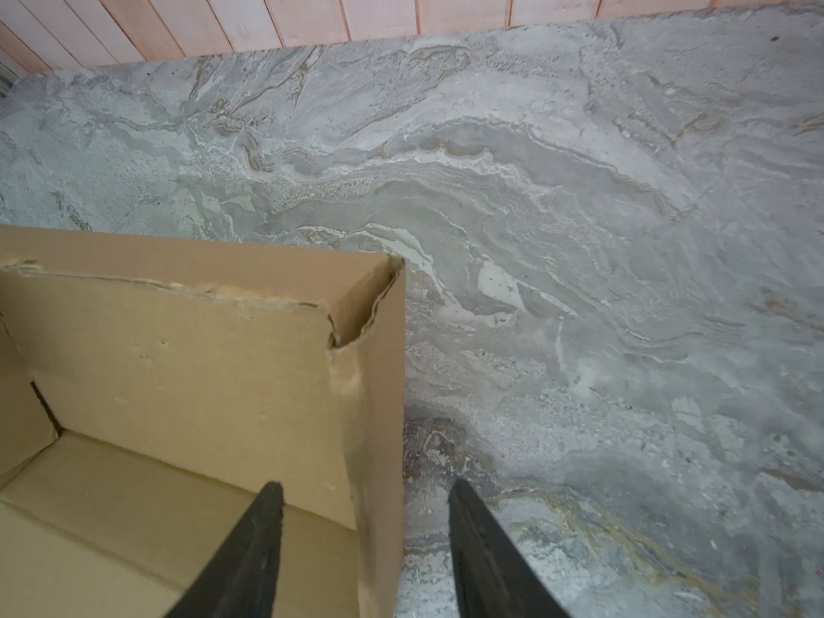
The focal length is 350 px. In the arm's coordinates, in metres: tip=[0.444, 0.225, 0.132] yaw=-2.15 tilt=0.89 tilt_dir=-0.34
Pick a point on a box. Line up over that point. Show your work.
Box: pixel (194, 370)
Spot straight below the gripper: (417, 475)
Error right in the image ≈ -0.106 m
Error up in the image ≈ 0.050 m
Image right, in the arm's axes = (cos(yaw), sin(yaw)) = (cos(-2.15), sin(-2.15)) = (-0.547, -0.837)
Image up, in the arm's axes = (-sin(yaw), cos(yaw)) = (0.837, -0.547)
Move = error right × image right + error up × image up = -0.106 × (-0.547, -0.837) + 0.050 × (0.837, -0.547) = (0.100, 0.061) m
Target = tip + move = (0.444, 0.225) + (0.100, 0.061) = (0.544, 0.286) m
Distance to move = √(0.100² + 0.061²) = 0.117 m
Lined up before moving (within 0.02 m)? 0.117 ≥ 0.02, so no
